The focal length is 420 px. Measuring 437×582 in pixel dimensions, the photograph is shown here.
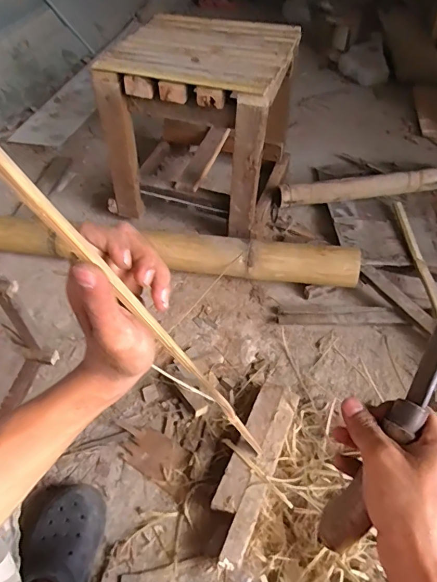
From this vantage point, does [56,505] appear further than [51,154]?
No

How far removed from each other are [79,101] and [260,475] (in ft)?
5.44

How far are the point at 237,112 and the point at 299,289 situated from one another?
1.385 feet

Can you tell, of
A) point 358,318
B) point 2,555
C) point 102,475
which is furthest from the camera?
point 358,318

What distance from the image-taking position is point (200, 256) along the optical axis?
0.97 m

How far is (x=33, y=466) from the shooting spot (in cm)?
30.9

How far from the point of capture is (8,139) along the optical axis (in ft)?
4.89

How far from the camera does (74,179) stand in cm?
135.3

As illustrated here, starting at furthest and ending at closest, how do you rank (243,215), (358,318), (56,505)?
1. (243,215)
2. (358,318)
3. (56,505)

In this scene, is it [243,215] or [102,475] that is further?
[243,215]

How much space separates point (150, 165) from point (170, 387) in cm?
71.9

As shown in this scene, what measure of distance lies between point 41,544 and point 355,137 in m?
1.40

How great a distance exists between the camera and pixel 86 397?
30.8cm

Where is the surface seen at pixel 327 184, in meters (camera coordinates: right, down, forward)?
(0.300, -0.293, 1.150)

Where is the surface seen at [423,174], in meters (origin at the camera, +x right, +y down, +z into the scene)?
(0.571, -0.325, 1.163)

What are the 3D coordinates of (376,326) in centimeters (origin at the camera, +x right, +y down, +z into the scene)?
(34.4, 7.6, 90.8)

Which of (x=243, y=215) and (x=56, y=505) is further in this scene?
(x=243, y=215)

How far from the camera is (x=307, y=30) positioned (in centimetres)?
206.9

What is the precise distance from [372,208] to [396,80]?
83.2cm

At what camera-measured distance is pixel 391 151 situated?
135.5 centimetres

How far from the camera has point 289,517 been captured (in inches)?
28.03

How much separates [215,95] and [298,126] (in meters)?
0.71

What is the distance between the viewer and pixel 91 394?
0.31 metres
